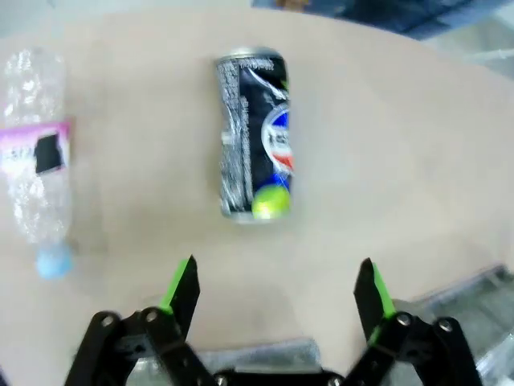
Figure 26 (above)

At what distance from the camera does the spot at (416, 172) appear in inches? 10.6
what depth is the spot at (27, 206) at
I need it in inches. 6.5
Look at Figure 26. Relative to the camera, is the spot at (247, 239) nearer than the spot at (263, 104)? no
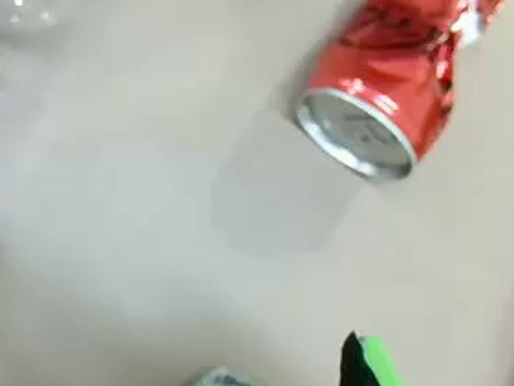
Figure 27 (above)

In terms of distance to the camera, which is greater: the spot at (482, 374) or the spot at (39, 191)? spot at (482, 374)
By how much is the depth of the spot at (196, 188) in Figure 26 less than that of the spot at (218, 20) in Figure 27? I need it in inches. 1.4
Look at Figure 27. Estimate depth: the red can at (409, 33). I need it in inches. 9.8
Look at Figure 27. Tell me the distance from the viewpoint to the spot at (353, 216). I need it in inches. 10.8
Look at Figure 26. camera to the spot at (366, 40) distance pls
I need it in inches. 9.2
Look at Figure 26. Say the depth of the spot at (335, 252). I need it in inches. 10.5
